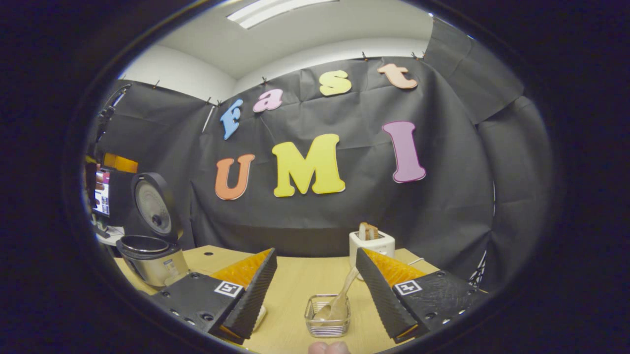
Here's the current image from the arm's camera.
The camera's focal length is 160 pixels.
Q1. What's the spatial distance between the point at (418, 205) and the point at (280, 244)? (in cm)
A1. I'd say 68.9 centimetres.

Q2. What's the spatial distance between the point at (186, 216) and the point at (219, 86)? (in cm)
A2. I'd say 190.8 centimetres.

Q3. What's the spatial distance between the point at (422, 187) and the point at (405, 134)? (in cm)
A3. I'd say 27.7 centimetres.

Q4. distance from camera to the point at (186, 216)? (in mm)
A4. 968 millimetres, roughly.

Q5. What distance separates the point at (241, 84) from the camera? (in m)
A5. Around 1.619 metres.

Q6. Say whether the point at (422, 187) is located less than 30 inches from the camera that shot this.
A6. Yes

